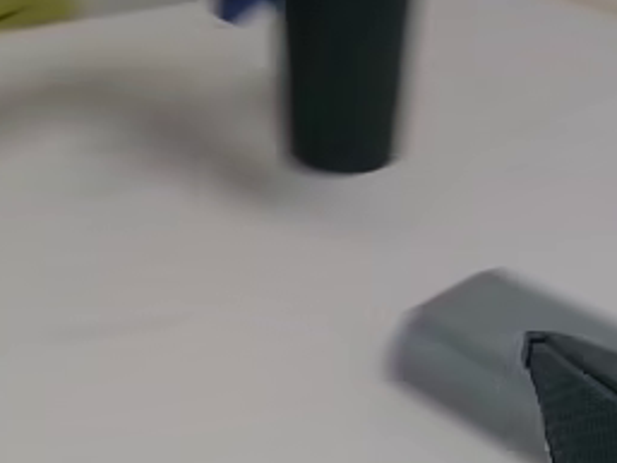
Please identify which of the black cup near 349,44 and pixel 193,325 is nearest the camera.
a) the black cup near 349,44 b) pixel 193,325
b
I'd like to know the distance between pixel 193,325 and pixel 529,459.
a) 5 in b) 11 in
a
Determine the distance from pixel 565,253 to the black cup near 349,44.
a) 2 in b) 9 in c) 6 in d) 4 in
c
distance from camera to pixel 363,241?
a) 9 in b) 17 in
b
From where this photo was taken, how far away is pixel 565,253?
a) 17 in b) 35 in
a
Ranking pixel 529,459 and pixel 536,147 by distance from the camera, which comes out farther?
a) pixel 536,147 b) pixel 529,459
a
